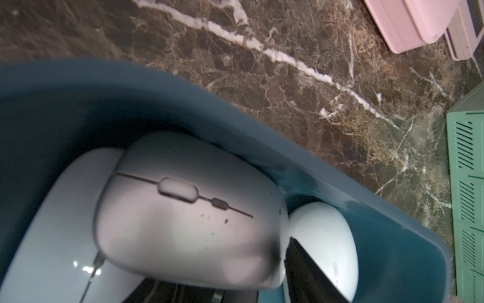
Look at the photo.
Need to know: does aligning with the white mouse near (318, 224) require a leftward move of the jaws?
Answer:
no
How much further along its pointing direction must the tool tip go to reach the level of the white mouse near (318, 224)?
Answer:
0.019 metres
